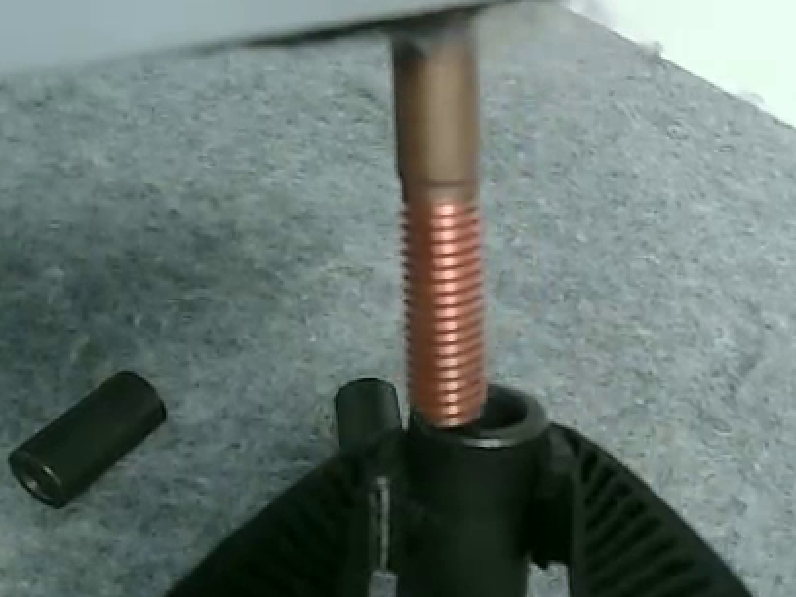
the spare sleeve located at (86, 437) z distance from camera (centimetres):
22
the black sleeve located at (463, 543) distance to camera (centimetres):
12
